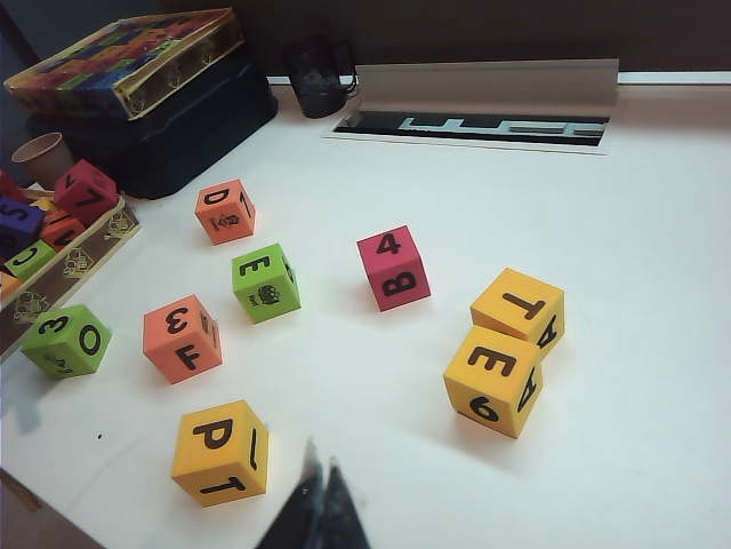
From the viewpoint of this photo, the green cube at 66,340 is fifty centimetres away.
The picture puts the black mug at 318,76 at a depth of seventy-nine centimetres.
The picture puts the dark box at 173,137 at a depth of seventy-three centimetres.
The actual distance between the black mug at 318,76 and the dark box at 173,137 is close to twenty-three centimetres.
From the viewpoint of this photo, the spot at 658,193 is fifty-one centimetres away.
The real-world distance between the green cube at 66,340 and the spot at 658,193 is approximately fifty-nine centimetres.
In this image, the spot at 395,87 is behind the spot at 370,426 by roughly thirty-seven centimetres.
